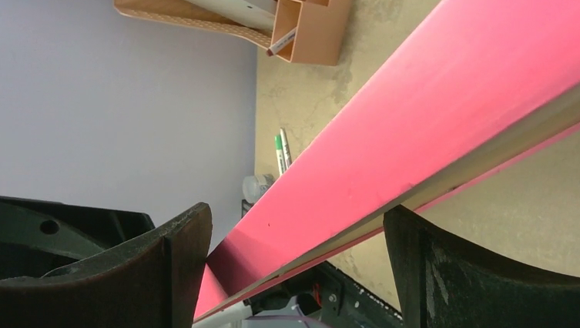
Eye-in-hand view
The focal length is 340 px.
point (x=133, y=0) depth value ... 25 in.
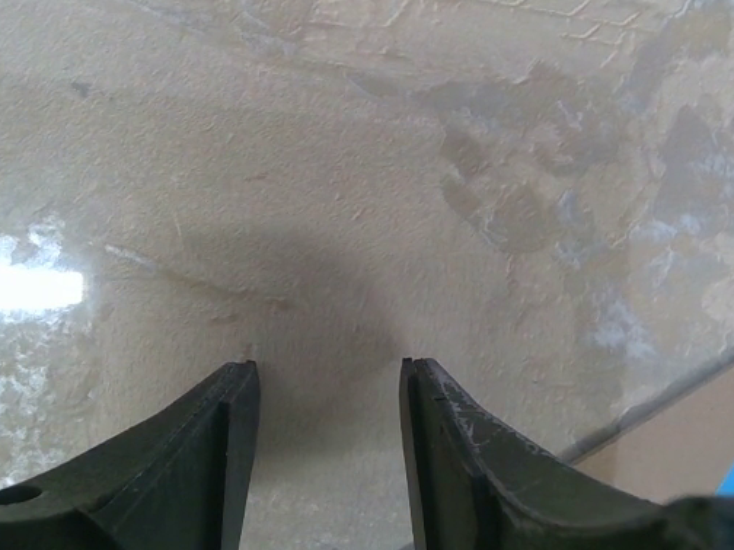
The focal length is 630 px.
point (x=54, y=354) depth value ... 6 in.
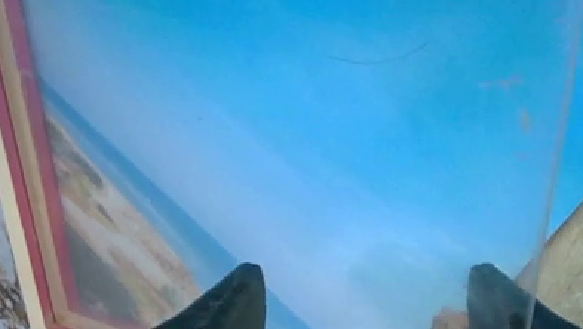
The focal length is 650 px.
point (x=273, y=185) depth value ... 11 in.
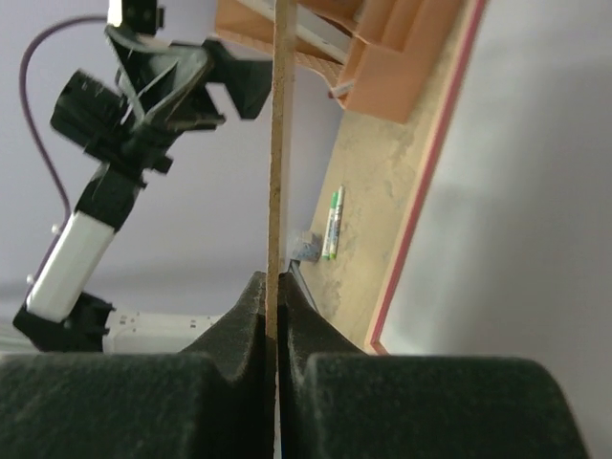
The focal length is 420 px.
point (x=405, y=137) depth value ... 22 in.
